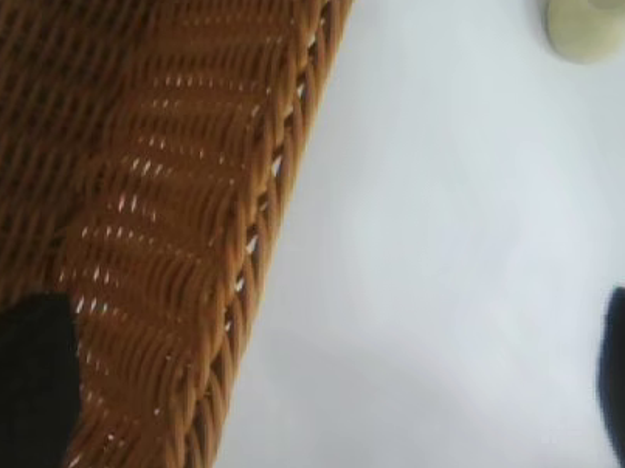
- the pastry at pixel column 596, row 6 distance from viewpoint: 412mm
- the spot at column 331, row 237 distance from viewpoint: 372mm
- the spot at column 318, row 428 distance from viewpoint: 379mm
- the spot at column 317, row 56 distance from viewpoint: 220mm
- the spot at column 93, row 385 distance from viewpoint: 255mm
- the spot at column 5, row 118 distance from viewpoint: 262mm
